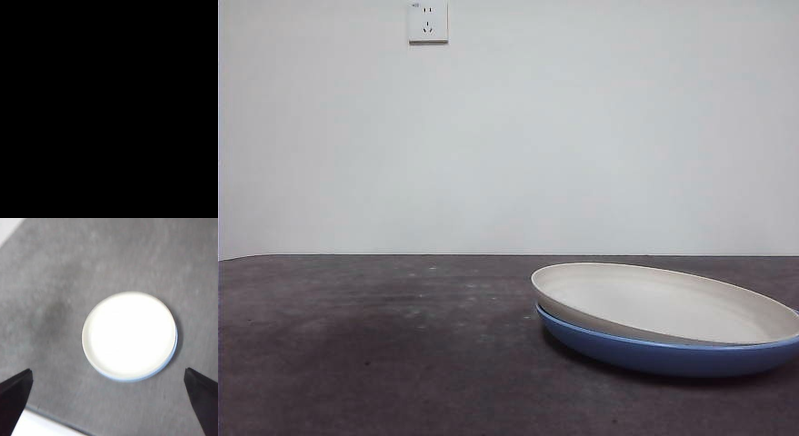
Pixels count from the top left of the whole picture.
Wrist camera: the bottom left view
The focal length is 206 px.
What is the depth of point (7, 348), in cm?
56.2
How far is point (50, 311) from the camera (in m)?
0.587
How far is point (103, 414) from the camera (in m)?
0.406
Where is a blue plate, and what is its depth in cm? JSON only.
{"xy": [169, 358], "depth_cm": 40.4}
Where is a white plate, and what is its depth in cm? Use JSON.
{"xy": [128, 335], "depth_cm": 47.4}
